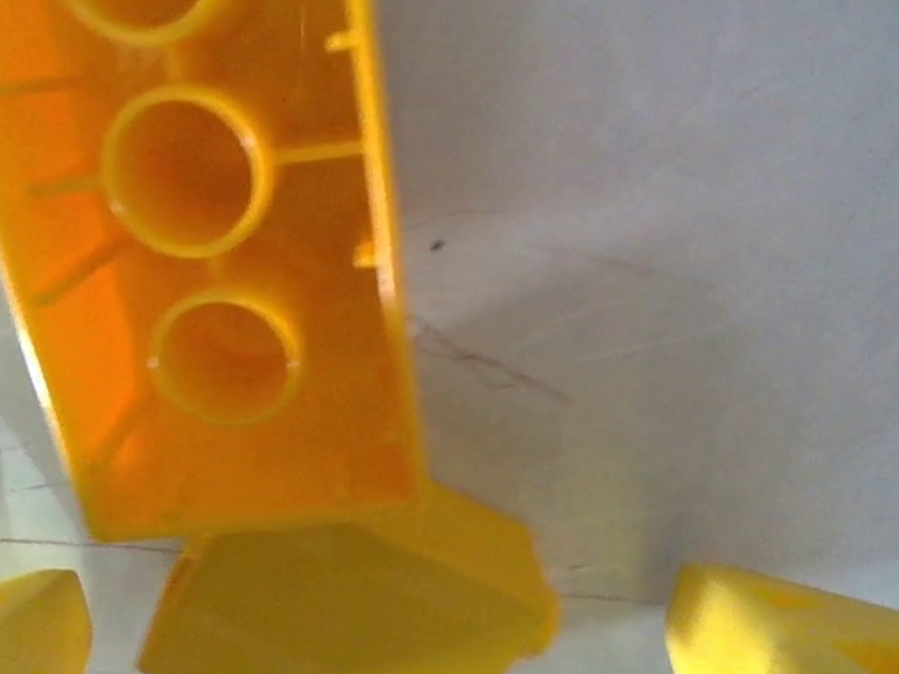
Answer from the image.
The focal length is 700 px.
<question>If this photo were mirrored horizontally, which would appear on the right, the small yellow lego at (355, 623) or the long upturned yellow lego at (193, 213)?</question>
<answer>the long upturned yellow lego</answer>
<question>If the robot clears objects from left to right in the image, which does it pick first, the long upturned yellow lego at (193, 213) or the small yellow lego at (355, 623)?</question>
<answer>the long upturned yellow lego</answer>
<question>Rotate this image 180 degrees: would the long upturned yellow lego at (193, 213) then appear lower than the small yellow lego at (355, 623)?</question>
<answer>yes</answer>
